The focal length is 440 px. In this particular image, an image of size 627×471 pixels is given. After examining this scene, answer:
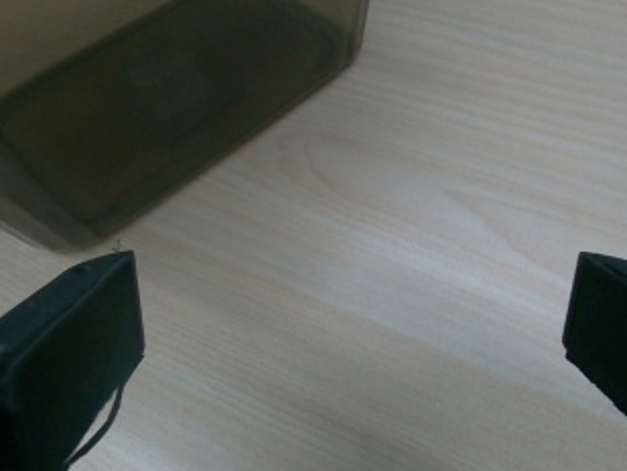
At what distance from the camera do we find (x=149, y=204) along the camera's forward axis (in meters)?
0.196

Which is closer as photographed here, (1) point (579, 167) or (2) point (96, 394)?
(2) point (96, 394)

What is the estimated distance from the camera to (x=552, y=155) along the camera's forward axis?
0.207 meters

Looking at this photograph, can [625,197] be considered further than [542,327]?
Yes

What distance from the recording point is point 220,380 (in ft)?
0.536

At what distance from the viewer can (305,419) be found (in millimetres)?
156

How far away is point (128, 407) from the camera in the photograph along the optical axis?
0.525 ft

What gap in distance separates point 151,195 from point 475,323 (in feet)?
0.482

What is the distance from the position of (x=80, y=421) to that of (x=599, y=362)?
8.9 cm

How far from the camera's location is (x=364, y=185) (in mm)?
203

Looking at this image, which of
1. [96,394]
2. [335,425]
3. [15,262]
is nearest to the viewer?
[96,394]

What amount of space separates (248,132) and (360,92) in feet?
0.211

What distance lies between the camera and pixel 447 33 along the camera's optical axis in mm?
249

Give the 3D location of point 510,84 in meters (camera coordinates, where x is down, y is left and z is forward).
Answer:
(-0.078, -0.102, 0.227)

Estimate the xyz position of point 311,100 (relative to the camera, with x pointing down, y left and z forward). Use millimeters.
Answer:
(-70, 1, 230)

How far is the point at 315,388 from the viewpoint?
0.161 metres

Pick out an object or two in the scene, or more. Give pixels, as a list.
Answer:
- box (159,104)

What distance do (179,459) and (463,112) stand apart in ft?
0.649
